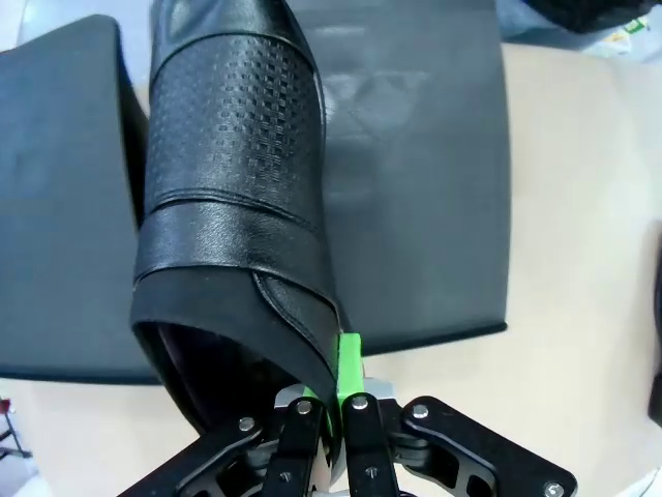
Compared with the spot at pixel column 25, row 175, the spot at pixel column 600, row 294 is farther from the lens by 14.3 centimeters.
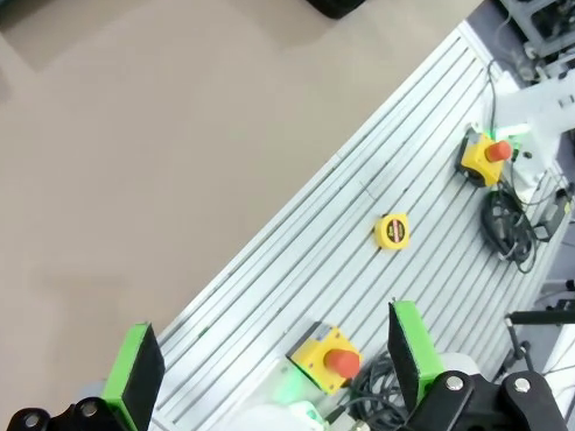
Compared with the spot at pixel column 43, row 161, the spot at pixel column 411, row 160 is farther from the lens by 36.7 centimeters.
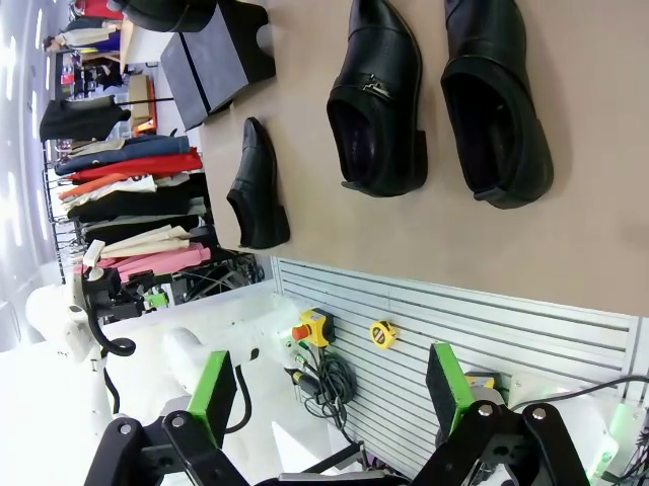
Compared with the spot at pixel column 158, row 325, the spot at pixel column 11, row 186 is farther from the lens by 235.0 centimeters.
